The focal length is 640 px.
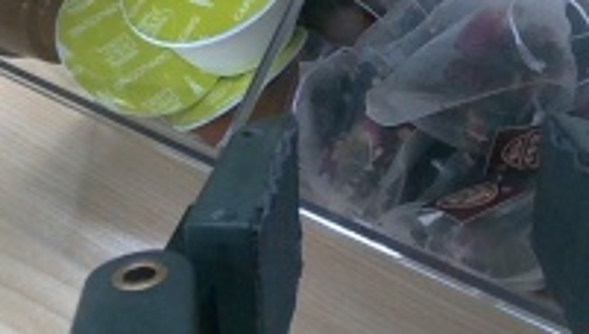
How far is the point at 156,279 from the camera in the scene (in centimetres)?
6.8

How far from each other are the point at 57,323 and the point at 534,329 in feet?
0.53

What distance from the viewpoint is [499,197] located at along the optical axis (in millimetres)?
143

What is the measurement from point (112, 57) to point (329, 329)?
113 millimetres

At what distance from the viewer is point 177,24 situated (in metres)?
0.18

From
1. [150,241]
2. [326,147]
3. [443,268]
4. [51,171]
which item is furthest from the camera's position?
[51,171]

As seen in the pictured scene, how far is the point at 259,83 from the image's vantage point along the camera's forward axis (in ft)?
0.58

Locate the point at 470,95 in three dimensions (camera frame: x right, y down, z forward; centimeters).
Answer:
(4.7, -1.9, 16.5)

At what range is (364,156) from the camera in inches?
6.93

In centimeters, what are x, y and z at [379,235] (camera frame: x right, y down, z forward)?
(2.0, 1.6, 14.5)

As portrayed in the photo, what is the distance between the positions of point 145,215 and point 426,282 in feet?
0.37

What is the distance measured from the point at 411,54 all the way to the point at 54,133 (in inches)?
7.07

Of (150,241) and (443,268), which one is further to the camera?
(150,241)

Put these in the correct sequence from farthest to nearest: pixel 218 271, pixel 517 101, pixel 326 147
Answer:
pixel 326 147, pixel 517 101, pixel 218 271

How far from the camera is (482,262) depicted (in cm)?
14.0

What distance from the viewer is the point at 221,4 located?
180mm

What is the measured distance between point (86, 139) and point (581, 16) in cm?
21.1

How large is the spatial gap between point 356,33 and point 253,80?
3.9 centimetres

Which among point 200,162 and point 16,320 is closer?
point 200,162

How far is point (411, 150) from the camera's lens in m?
0.17

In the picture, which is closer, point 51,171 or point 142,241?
point 142,241

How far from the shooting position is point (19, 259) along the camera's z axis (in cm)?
25.4

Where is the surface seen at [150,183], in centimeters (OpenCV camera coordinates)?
(-5.7, 0.6, 26.7)
